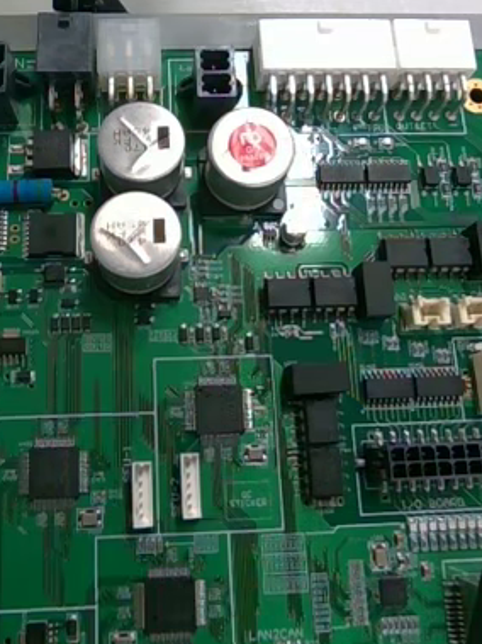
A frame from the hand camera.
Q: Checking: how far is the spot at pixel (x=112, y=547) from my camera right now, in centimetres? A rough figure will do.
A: Around 13 centimetres.
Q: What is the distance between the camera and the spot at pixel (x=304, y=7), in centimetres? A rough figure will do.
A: It's 34 centimetres away.
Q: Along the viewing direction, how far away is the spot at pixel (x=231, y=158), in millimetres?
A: Approximately 131 millimetres.
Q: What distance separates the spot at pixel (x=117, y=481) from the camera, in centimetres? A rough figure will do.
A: Maybe 13 centimetres.
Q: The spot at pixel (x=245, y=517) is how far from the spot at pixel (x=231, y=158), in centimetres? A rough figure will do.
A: Best guess: 7 centimetres.
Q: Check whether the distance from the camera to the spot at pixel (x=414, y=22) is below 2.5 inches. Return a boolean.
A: False
